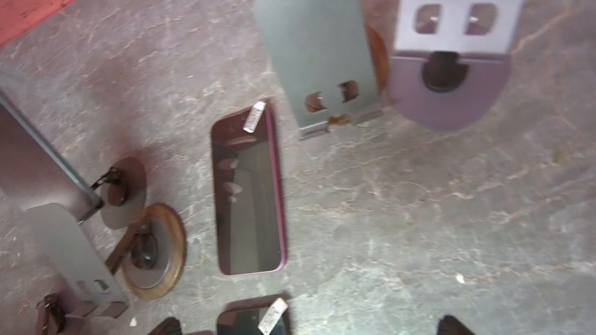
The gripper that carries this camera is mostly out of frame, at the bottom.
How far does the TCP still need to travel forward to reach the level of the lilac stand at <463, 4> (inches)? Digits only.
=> 4.1
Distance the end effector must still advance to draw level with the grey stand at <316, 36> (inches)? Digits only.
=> 5.5
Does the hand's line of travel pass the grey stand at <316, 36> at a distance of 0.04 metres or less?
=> no
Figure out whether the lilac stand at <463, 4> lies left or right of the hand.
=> right
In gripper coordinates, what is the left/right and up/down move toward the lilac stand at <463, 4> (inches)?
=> 3.4 to the right, then 4.1 up
